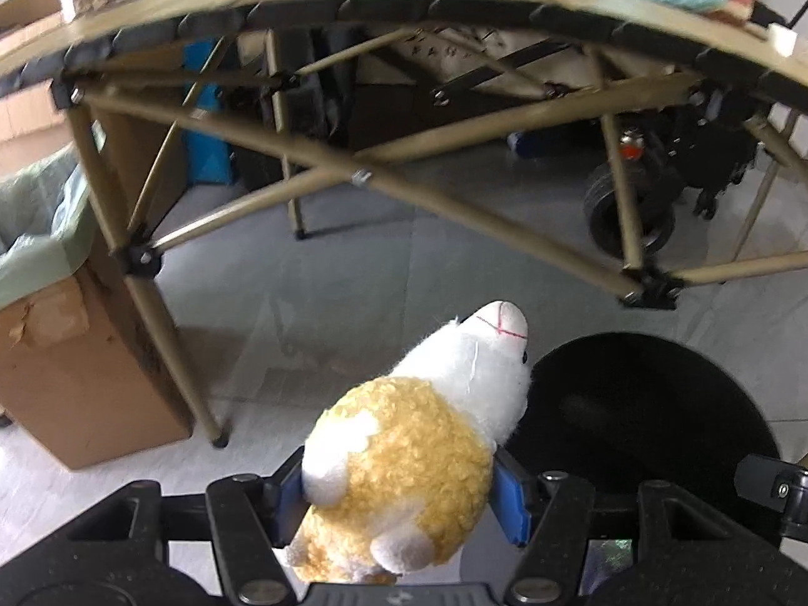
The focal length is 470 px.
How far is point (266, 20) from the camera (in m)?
0.125
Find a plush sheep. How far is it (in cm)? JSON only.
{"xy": [396, 469], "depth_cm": 11.8}
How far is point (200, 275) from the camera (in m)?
0.774
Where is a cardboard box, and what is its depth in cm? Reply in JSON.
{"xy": [69, 361], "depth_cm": 39.3}
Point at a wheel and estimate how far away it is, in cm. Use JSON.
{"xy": [601, 203], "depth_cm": 72.7}
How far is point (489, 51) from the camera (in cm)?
63.2
